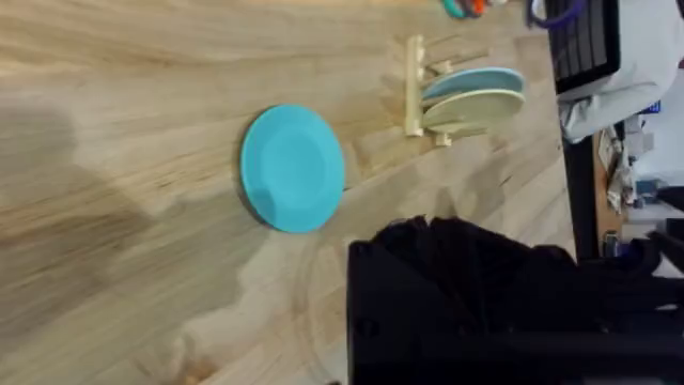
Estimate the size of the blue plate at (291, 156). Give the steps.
Actual size ≈ 11.3 cm
Opposite edges: (292, 105), (292, 231)
Size in the image = 231 − 105 = 126 px
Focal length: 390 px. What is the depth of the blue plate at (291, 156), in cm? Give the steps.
Distance = focal length × actual size / size in the image = 390 × 11.3 / 126 = 35.0 cm
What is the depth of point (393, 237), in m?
0.170
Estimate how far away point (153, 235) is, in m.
0.269
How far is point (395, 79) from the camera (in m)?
0.471
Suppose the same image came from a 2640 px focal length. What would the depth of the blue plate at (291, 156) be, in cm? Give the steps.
Distance = focal length × actual size / size in the image = 2640 × 11.3 / 126 = 236.8 cm
